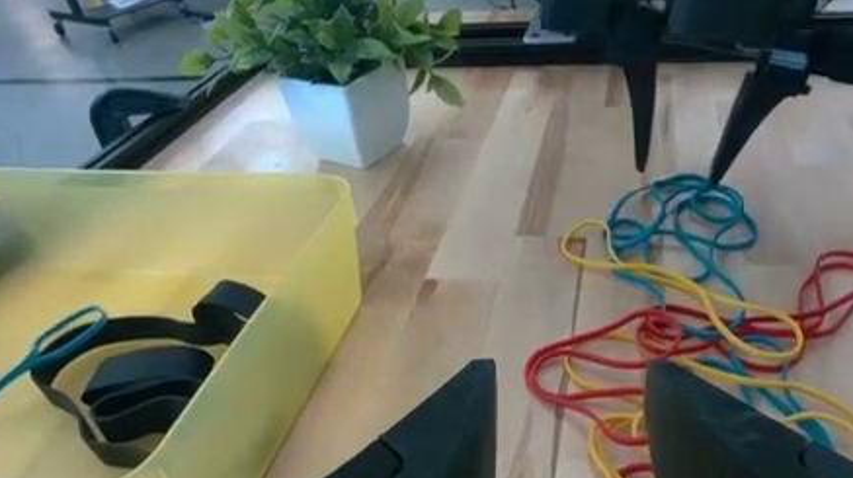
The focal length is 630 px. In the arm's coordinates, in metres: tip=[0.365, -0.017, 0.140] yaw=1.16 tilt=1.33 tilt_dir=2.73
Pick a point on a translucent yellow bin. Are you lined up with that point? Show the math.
Translucent yellow bin: at (22, 244)
Where the gripper would land, going straight down: below the picture
Gap right in the picture ≈ -0.318 m
Gap up in the picture ≈ 0.251 m
Picture right, in the arm's axes = (cos(yaw), sin(yaw)) = (cos(1.16), sin(1.16)) = (0.399, 0.917)
Picture up, in the arm's axes = (-sin(yaw), cos(yaw)) = (-0.917, 0.399)
Move = gap right * picture right + gap up * picture up = -0.318 * (0.399, 0.917) + 0.251 * (-0.917, 0.399) = (-0.357, -0.191) m
Target = tip + move = (0.365, -0.017) + (-0.357, -0.191) = (0.008, -0.208) m
Distance to move = sqrt((-0.357)^2 + (-0.191)^2) = 0.405 m
Lined up (within 0.02 m)? 0.405 >= 0.02, so no
